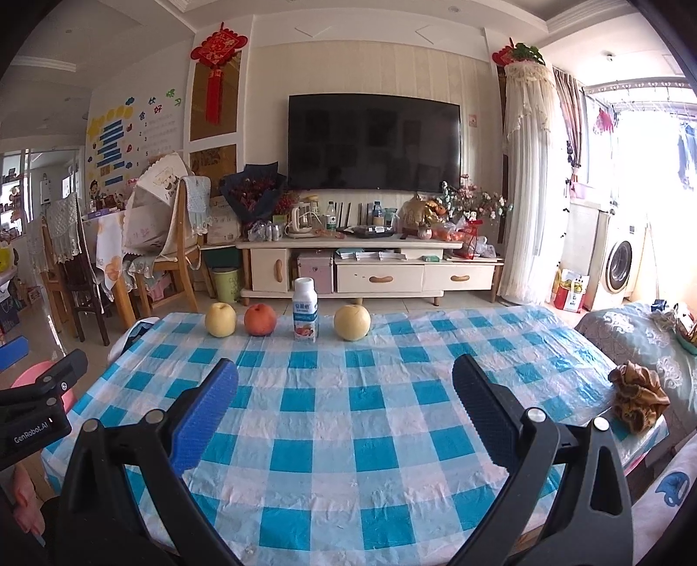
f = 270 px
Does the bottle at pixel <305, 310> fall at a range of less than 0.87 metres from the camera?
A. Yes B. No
A
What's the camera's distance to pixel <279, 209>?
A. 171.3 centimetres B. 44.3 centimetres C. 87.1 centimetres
A
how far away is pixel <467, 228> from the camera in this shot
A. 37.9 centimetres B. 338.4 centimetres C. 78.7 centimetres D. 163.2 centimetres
D
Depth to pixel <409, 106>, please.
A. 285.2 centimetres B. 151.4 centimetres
B
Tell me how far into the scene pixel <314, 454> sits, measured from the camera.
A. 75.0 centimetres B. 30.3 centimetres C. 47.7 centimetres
B
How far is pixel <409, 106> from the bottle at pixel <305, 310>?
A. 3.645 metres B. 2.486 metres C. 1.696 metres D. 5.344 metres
C
